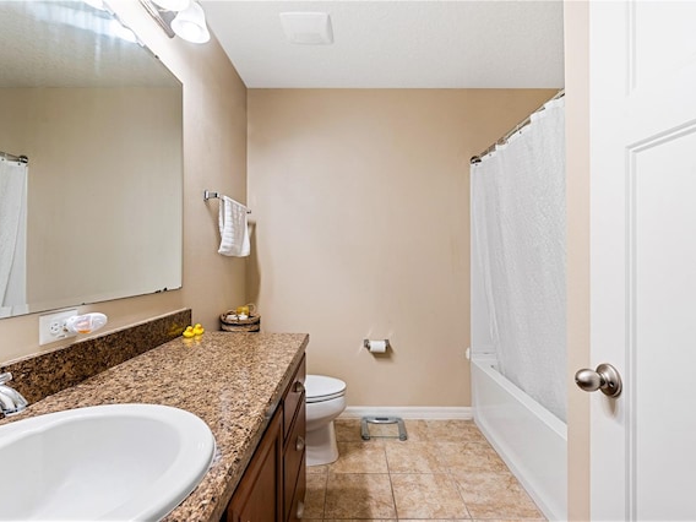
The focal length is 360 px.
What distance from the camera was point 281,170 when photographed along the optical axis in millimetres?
2615

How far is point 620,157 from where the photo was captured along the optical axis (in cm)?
68

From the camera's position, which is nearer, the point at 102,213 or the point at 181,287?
the point at 102,213

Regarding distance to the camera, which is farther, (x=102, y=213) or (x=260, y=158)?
(x=260, y=158)

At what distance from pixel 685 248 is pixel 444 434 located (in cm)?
214

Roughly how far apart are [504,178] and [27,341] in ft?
7.13

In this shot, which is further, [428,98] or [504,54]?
[428,98]

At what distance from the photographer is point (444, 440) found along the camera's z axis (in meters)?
2.27

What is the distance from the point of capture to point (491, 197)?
227 centimetres

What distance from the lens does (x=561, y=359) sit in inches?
62.8

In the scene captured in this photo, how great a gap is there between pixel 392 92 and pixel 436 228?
40.9 inches

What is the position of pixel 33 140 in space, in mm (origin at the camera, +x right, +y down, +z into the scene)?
(-770, -296, 882)

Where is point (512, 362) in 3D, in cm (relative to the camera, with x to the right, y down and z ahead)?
(94, 58, 204)

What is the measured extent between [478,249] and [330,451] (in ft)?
5.25

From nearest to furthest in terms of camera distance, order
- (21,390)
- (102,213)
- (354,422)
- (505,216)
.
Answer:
(21,390), (102,213), (505,216), (354,422)

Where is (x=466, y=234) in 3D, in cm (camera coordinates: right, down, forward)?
(86, -19, 260)

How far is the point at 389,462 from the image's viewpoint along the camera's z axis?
2015 mm

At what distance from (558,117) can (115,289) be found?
1870 mm

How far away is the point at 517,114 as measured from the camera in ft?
8.57

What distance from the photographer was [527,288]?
184 cm

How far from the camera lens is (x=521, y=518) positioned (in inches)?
62.8

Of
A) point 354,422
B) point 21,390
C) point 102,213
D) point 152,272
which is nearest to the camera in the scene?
point 21,390

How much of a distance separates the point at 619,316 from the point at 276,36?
212 cm
